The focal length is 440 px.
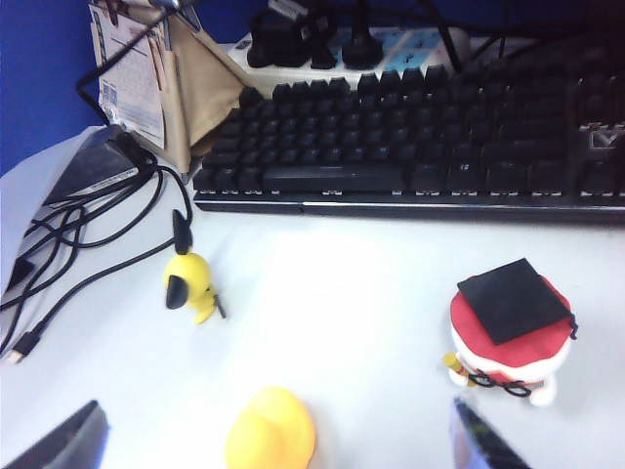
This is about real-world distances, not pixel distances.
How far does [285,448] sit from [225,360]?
0.09 meters

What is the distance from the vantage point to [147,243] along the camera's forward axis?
389mm

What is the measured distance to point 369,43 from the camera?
41.6cm

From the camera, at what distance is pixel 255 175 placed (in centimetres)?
35.7

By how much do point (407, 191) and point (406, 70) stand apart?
0.12 m

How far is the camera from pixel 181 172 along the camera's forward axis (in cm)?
44.1

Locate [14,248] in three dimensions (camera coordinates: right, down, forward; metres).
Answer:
(-0.245, 0.013, 0.359)

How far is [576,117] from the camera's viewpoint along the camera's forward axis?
28.8 centimetres

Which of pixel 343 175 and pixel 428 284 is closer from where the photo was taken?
pixel 428 284

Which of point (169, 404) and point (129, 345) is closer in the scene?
point (169, 404)

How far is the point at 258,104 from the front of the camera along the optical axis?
1.386 ft

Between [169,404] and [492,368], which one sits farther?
[169,404]

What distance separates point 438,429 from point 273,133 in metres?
0.26

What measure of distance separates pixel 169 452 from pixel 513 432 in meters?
0.18

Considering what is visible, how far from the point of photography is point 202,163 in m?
0.39

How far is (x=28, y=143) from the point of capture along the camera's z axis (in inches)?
17.66

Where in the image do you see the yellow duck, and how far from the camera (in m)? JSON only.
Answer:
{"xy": [270, 430], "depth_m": 0.207}

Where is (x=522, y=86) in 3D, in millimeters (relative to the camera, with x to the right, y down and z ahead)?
(146, -105, 319)
